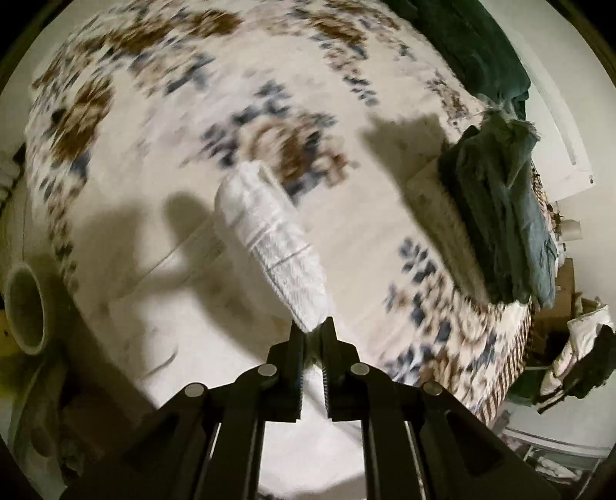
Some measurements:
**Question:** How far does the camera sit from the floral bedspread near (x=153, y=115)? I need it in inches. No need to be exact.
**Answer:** approx. 9 inches

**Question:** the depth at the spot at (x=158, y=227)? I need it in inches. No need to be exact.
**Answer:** approx. 9 inches

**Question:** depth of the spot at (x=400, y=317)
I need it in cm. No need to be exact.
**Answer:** approx. 33 centimetres

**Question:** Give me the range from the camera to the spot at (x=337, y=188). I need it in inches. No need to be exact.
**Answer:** approx. 12 inches

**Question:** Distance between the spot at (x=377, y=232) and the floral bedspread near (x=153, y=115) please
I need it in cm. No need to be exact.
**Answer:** approx. 37 centimetres

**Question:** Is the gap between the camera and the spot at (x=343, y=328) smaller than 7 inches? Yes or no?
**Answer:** no

